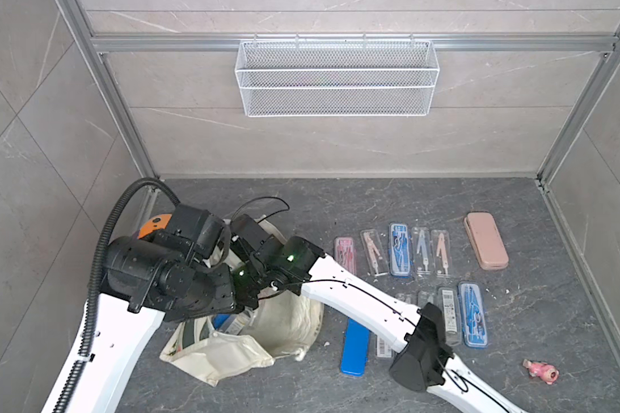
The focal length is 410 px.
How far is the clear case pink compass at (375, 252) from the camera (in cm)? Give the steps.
Opposite edges: (366, 229), (384, 274)
Physical span: about 13.0 cm
Span in pixels = sqrt((384 - 366)^2 + (274 - 229)^2) = 48 px
Depth = focal length * physical span / span in pixels = 410 * 13.0 / 48 = 111.0 cm
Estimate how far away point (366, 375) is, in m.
0.86
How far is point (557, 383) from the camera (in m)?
0.85
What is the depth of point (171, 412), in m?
0.82
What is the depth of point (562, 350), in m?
0.90
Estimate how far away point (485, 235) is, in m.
1.07
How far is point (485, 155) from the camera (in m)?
1.22
